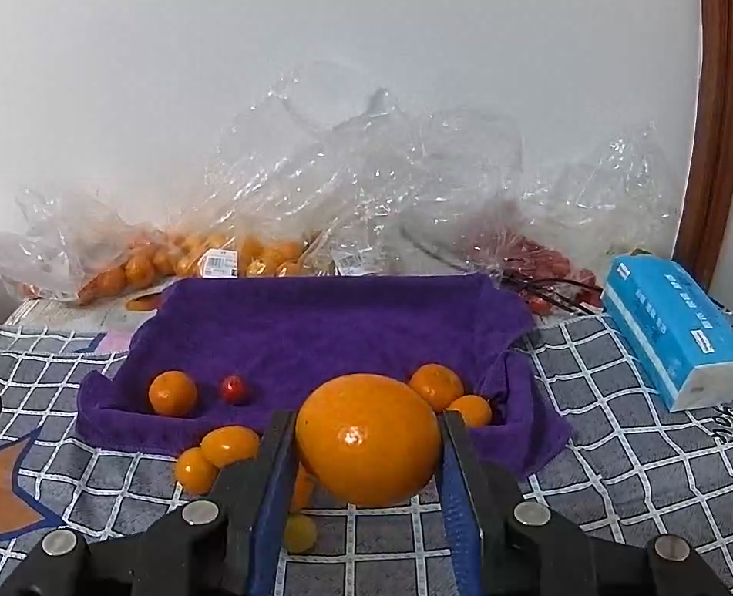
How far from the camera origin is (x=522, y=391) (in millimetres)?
335

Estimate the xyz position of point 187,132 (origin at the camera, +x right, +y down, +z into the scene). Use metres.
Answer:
(-0.230, -0.214, 0.556)

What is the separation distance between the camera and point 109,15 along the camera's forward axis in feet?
1.54

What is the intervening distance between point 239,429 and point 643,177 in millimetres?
489

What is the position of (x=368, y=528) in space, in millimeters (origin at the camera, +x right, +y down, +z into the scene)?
(1, 147, 280)

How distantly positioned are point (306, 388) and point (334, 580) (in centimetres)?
17.4

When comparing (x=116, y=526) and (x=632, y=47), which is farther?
(x=632, y=47)

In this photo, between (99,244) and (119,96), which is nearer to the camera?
(99,244)

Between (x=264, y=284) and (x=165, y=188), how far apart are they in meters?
0.24

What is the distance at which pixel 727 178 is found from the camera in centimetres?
49.9

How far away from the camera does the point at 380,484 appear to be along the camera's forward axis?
95 millimetres

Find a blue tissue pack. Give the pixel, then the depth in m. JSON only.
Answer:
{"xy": [674, 331], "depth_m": 0.333}

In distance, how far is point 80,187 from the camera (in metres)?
0.59

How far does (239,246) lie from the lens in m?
0.54

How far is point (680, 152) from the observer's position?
1.780 ft

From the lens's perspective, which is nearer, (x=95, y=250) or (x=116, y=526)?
(x=116, y=526)

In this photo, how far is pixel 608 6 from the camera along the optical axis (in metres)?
0.45

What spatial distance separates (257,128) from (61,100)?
32.4cm
